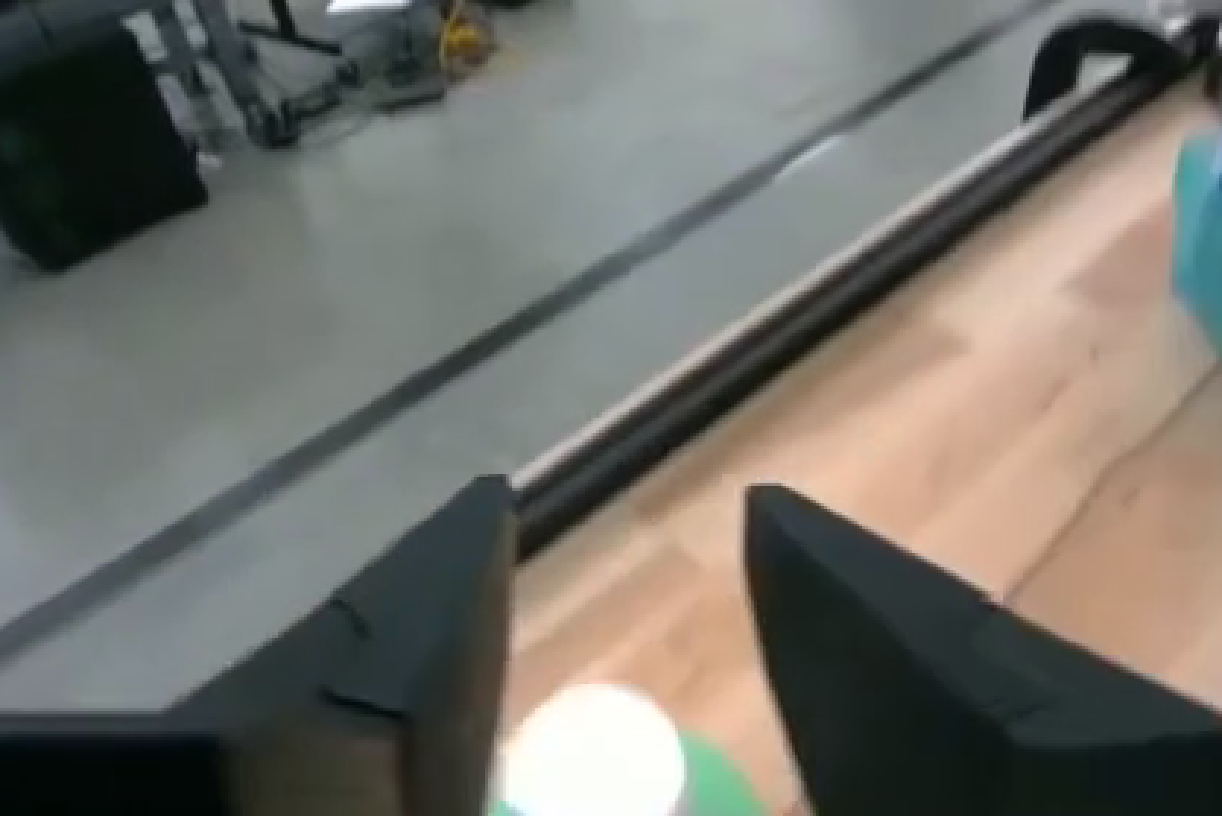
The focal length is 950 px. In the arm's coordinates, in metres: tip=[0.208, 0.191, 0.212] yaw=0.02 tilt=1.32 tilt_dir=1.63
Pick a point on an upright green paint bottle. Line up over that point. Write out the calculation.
Upright green paint bottle: at (597, 788)
Spot straight below the gripper: (666, 751)
Error right in the image ≈ -0.010 m
Error up in the image ≈ -0.005 m
Image right, in the arm's axes = (cos(yaw), sin(yaw)) = (cos(0.02), sin(0.02)) = (1.000, 0.020)
Image up, in the arm's axes = (-sin(yaw), cos(yaw)) = (-0.020, 1.000)
Move = error right × image right + error up × image up = -0.010 × (1.000, 0.020) + (-0.005) × (-0.020, 1.000) = (-0.010, -0.005) m
Goal = tip + move = (0.208, 0.191) + (-0.010, -0.005) = (0.198, 0.186) m
Length of the move = √((-0.010)² + (-0.005)²) = 0.011 m
Lined up before moving (within 0.02 m)? 0.011 < 0.02, so yes
